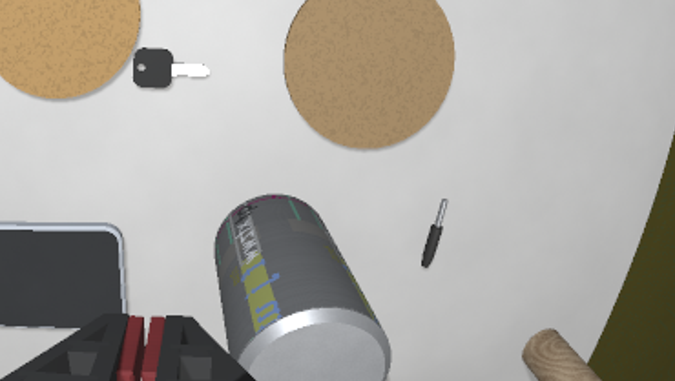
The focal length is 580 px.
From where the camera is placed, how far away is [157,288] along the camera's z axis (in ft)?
1.068

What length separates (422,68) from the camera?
1.030ft

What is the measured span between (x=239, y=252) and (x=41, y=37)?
0.147 m

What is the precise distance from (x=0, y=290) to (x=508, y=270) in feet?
1.078

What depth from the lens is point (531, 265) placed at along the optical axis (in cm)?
39.6

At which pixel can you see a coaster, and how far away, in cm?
(57, 15), 25.0 cm

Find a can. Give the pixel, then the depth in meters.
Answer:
[298, 312], 0.214 meters

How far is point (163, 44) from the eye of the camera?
27.5 centimetres

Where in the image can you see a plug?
(433, 236)

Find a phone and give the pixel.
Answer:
[8,272]

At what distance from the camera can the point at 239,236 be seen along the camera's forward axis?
0.285 metres

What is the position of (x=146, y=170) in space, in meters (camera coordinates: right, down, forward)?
(-0.102, -0.011, 0.297)

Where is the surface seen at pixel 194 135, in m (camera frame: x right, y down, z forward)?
(-0.075, -0.029, 0.297)

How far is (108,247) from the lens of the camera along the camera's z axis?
29.9 centimetres

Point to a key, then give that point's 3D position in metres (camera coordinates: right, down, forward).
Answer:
[161,68], at (-0.088, -0.062, 0.276)

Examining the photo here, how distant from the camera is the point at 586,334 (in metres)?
0.445

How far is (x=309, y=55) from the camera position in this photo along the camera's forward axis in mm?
294
